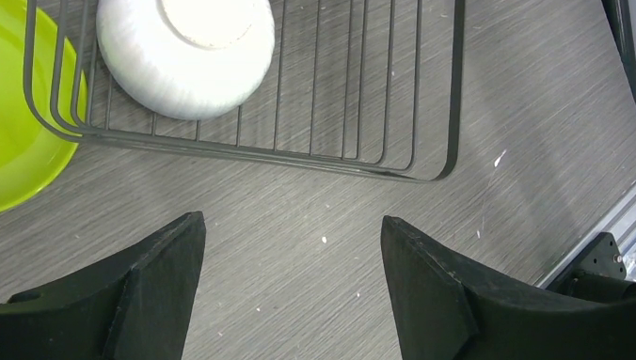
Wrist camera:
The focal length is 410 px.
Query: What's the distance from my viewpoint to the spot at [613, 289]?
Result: Roughly 459 millimetres
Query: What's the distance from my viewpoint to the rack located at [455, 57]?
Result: Roughly 435 millimetres
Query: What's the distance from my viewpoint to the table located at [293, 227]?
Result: Roughly 345 millimetres
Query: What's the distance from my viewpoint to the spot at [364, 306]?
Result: Roughly 376 millimetres
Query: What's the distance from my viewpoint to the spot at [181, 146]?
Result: Roughly 295 millimetres
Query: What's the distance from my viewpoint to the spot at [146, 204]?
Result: Roughly 291 millimetres
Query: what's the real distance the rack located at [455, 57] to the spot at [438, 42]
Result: Roughly 27 millimetres
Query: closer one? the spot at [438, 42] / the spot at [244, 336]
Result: The spot at [244, 336]
